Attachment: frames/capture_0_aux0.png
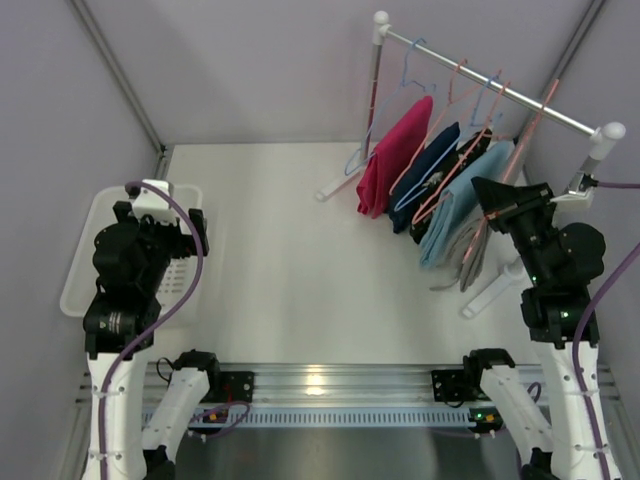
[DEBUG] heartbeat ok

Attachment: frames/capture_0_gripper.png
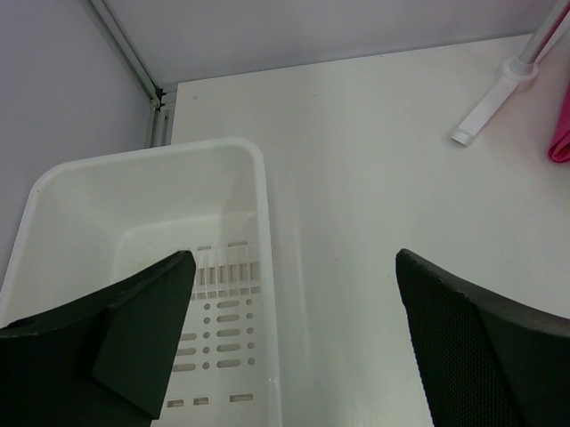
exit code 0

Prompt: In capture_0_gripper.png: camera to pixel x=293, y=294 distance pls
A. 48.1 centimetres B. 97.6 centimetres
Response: A. 48.1 centimetres

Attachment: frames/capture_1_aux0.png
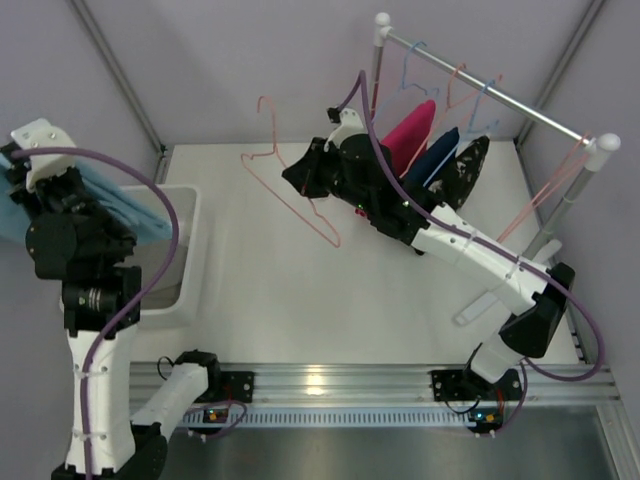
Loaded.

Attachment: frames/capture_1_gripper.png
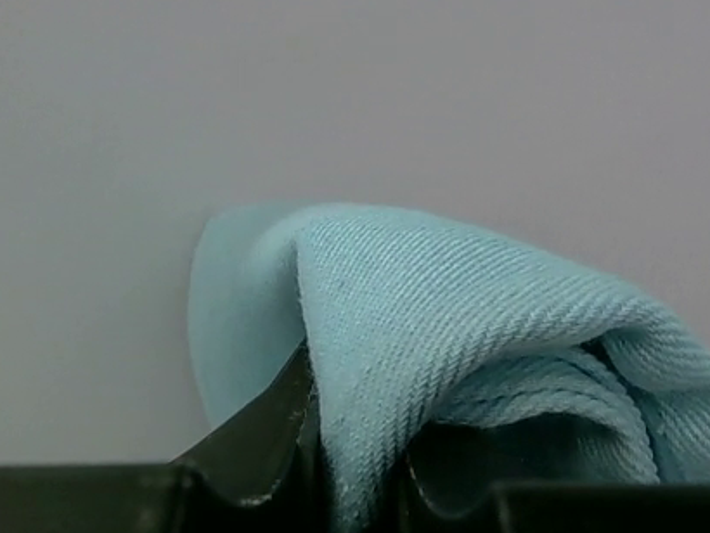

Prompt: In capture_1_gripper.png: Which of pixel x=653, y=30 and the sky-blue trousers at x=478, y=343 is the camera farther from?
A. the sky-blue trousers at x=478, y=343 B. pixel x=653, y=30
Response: B. pixel x=653, y=30

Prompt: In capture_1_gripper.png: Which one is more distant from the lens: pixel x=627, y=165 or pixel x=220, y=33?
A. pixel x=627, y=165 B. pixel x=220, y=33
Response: A. pixel x=627, y=165

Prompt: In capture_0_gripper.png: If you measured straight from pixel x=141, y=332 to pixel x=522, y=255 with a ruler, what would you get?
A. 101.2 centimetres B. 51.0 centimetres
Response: B. 51.0 centimetres

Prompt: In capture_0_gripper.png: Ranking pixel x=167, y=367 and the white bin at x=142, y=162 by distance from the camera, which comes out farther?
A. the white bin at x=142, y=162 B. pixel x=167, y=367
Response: A. the white bin at x=142, y=162

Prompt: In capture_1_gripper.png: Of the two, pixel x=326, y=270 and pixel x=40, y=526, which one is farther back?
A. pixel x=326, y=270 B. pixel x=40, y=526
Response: A. pixel x=326, y=270

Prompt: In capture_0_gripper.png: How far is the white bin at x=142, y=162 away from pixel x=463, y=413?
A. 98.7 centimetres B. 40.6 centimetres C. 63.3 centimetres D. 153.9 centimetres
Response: B. 40.6 centimetres

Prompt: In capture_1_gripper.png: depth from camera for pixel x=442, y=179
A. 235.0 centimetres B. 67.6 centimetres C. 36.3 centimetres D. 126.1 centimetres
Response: C. 36.3 centimetres

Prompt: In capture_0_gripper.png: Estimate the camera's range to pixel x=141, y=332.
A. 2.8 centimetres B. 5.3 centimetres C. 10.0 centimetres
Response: C. 10.0 centimetres

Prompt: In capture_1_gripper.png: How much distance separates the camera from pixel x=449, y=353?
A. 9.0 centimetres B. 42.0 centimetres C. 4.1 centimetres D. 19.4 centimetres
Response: A. 9.0 centimetres

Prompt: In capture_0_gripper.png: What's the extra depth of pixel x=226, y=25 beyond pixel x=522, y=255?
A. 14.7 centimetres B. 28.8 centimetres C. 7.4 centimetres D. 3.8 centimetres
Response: A. 14.7 centimetres

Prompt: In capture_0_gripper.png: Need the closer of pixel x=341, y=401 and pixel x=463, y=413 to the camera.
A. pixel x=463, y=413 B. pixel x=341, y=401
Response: A. pixel x=463, y=413

